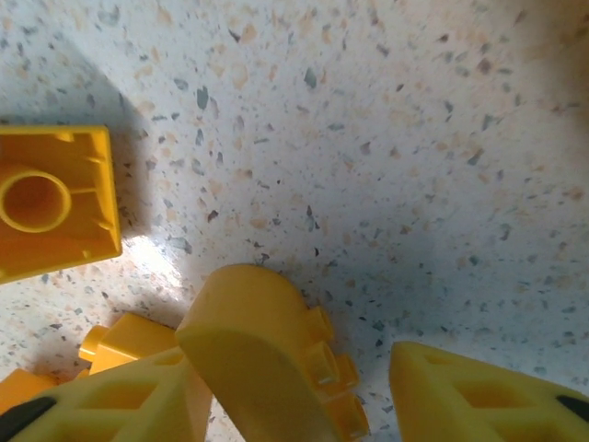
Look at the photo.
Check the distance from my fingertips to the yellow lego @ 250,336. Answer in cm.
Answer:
2.9
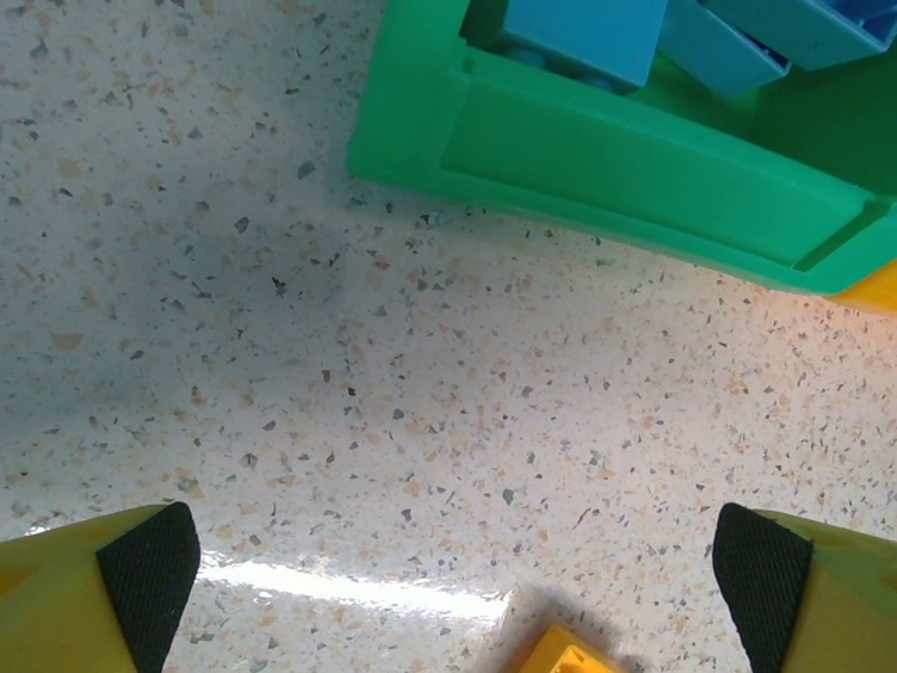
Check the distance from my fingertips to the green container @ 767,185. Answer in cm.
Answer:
9.1
